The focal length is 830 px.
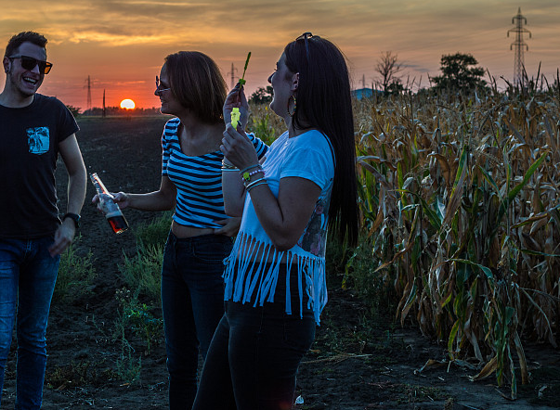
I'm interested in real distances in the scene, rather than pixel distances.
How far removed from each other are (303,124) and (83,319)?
5585 mm

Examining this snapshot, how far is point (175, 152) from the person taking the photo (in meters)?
3.80

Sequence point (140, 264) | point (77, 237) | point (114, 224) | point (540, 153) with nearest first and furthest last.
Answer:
point (114, 224) < point (540, 153) < point (140, 264) < point (77, 237)

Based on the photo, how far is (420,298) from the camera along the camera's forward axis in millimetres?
6737

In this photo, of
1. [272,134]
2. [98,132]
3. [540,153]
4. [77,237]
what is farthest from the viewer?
[98,132]

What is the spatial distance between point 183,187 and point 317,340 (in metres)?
3.44

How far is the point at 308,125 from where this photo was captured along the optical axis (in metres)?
2.63

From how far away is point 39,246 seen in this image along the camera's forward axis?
13.9ft

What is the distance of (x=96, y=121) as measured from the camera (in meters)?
41.2

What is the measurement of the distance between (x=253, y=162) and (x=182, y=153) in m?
1.25

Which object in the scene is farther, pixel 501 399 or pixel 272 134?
pixel 272 134

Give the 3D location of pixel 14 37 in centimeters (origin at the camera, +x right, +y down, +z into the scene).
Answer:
(-136, -86, 427)

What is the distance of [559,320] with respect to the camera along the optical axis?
637cm

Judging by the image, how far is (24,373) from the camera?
4260mm

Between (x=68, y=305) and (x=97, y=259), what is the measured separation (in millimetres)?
2071

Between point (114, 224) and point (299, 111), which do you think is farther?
point (114, 224)

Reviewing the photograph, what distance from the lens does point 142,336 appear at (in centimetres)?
708

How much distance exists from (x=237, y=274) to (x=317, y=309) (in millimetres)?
281

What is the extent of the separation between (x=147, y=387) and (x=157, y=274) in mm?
2722

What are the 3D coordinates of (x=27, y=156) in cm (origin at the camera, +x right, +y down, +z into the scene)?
(-128, -25, 421)

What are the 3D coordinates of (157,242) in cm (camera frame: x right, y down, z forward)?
(-149, 46, 1011)

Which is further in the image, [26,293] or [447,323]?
[447,323]

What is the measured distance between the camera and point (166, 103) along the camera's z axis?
3743 millimetres
